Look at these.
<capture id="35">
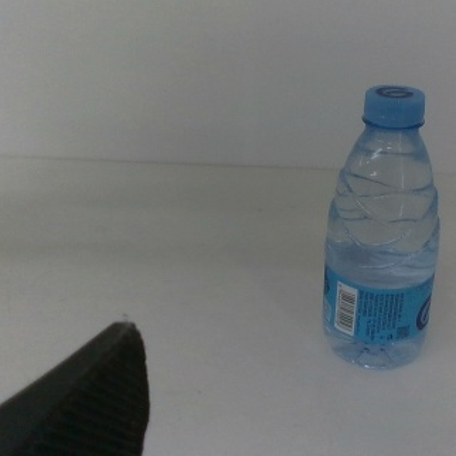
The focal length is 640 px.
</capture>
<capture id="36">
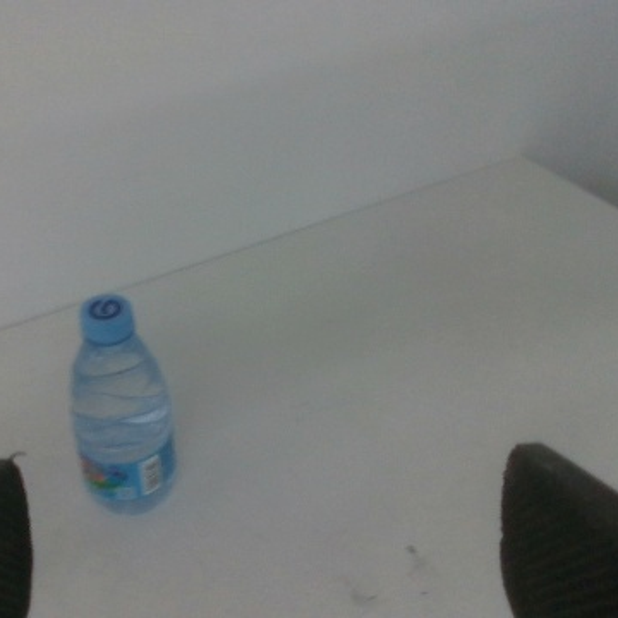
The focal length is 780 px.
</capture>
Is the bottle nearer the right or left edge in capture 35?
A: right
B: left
A

